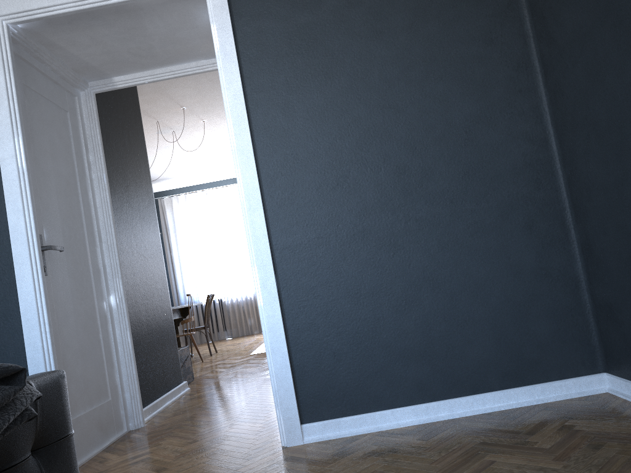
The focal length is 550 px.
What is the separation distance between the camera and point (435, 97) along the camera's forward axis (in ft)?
8.26

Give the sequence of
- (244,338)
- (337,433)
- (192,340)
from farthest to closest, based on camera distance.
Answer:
(244,338) > (192,340) > (337,433)

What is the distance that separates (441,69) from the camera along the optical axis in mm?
2526

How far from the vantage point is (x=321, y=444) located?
2.35 meters

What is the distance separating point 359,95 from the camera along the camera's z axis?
253 cm

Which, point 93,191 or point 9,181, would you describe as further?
point 93,191

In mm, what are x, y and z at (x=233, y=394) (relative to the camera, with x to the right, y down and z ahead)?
(-597, 1092, 3995)

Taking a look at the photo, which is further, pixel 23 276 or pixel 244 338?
pixel 244 338

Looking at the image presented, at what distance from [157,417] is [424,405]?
2.00 m

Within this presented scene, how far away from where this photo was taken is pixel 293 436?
2.41 metres

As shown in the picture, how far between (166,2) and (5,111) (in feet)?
3.12

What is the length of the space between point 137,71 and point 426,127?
6.62ft

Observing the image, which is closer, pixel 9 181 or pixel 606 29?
pixel 606 29

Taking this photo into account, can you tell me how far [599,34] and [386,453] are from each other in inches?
68.3

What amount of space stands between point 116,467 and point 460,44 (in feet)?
8.37

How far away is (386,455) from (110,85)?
2849 mm

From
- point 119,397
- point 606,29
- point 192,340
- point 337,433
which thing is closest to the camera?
point 606,29

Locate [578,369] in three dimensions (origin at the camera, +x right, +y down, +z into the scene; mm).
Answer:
(1163, 550, 2412)

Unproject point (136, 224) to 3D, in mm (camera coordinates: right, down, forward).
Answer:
(-1350, -157, 4122)

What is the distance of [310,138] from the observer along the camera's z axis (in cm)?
253

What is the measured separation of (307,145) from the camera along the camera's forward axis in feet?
8.28

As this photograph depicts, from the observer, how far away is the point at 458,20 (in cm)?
254

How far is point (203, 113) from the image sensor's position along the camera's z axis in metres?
6.73
